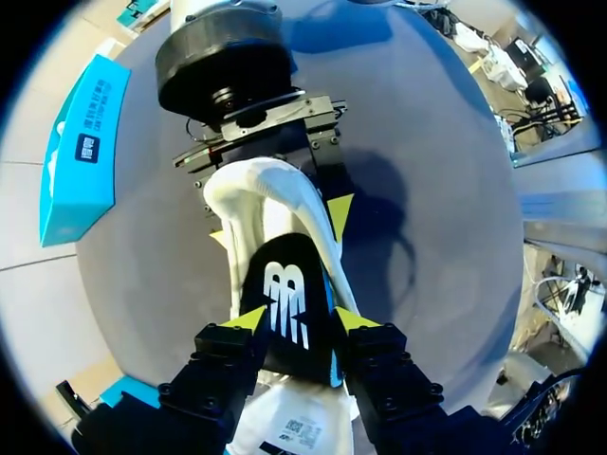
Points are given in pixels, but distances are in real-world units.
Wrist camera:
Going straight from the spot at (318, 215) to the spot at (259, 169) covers 1.8 inches.
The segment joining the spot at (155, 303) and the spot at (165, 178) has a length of 7.5 inches.
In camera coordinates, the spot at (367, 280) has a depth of 7.7 inches.
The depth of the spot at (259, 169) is 3.4 inches.
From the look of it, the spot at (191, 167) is 5.0 inches from the camera.
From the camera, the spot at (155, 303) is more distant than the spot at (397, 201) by 2.0 inches.
